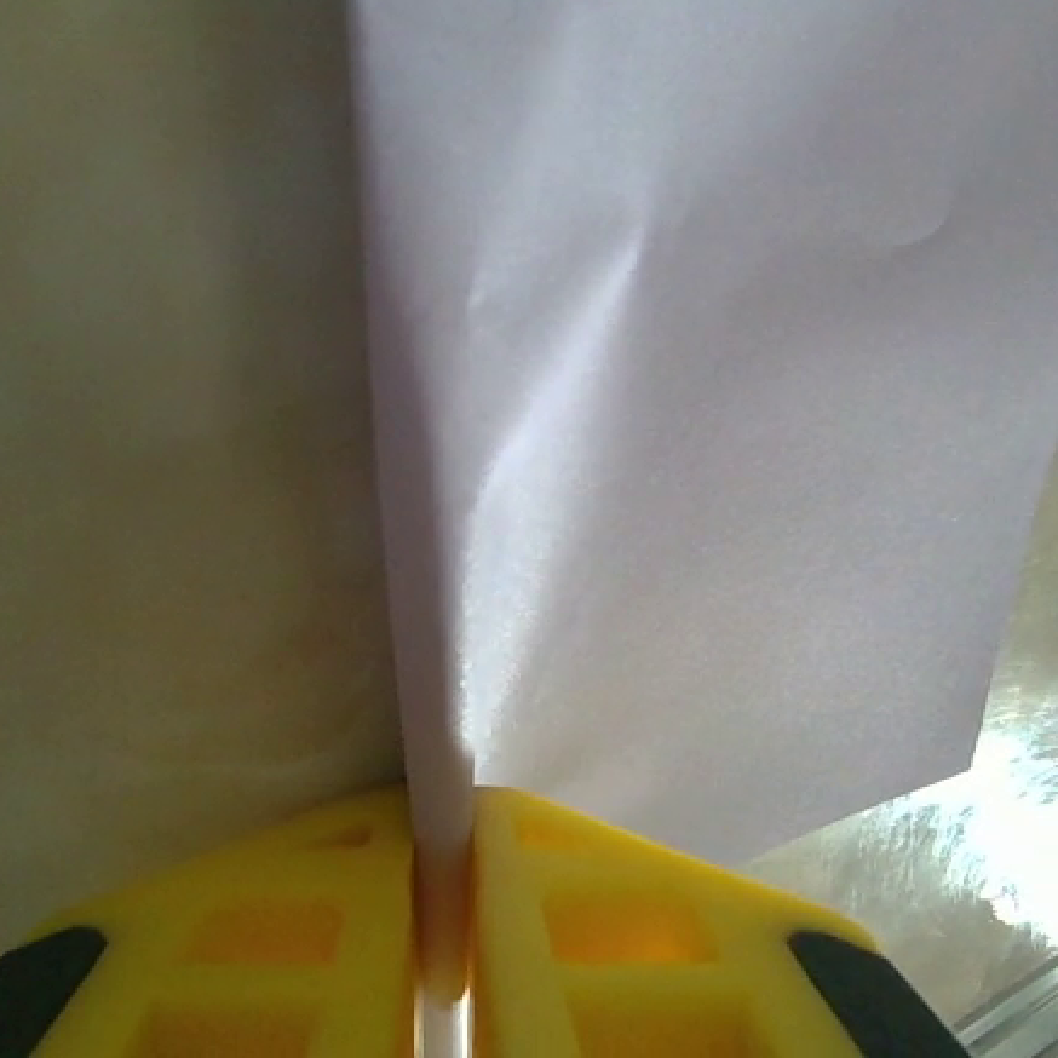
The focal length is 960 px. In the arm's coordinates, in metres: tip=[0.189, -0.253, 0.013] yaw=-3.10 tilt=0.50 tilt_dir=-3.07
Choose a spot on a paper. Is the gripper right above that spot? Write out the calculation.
Paper: pixel (756, 187)
Where the gripper would land: (437, 821)
Error right in the image ≈ 0.029 m
Error up in the image ≈ 0.060 m
Image right, in the arm's axes = (cos(yaw), sin(yaw)) = (cos(-3.10), sin(-3.10)) = (-0.999, -0.042)
Image up, in the arm's axes = (-sin(yaw), cos(yaw)) = (0.042, -0.999)
Move = error right * image right + error up * image up = 0.029 * (-0.999, -0.042) + 0.060 * (0.042, -0.999) = (-0.026, -0.061) m
Goal = tip + move = (0.189, -0.253) + (-0.026, -0.061) = (0.163, -0.314) m
Distance to move = sqrt((-0.026)^2 + (-0.061)^2) = 0.066 m
Lined up (within 0.02 m)? 0.066 >= 0.02, so no
